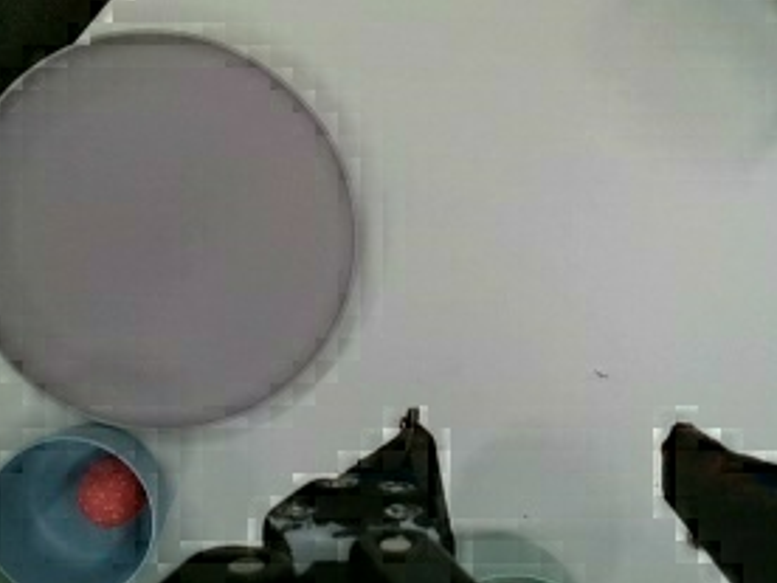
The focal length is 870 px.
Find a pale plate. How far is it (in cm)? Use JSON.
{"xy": [156, 223], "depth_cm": 50.0}
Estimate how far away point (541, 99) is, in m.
0.514
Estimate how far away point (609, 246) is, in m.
0.514
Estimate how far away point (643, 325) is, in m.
0.512
